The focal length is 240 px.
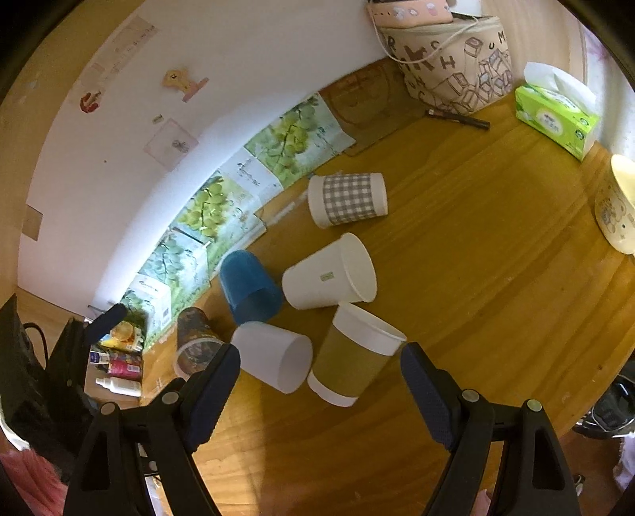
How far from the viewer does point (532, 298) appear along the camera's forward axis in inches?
7.04

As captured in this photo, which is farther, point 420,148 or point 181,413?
point 420,148

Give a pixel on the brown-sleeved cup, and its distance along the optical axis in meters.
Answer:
(355,357), 0.195 meters

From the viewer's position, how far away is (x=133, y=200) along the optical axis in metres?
0.337

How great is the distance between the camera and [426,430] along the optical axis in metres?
0.190

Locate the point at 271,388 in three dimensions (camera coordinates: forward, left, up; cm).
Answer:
(29.3, 6.5, -14.1)

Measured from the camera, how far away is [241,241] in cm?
42.8

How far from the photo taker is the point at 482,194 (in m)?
0.241

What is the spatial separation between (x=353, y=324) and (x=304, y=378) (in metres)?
0.117

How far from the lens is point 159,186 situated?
1.134ft

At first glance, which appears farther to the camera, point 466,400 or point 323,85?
point 323,85

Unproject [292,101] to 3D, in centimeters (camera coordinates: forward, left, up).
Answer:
(32.8, 4.8, 29.9)

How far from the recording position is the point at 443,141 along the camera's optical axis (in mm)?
294

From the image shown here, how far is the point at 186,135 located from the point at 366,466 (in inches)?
20.43

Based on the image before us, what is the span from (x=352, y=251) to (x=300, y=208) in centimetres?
17.8

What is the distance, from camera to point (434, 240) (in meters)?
0.257

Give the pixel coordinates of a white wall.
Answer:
(238, 60)

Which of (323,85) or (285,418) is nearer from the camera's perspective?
(285,418)

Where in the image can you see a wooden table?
(496, 246)

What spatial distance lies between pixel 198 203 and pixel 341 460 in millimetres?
474
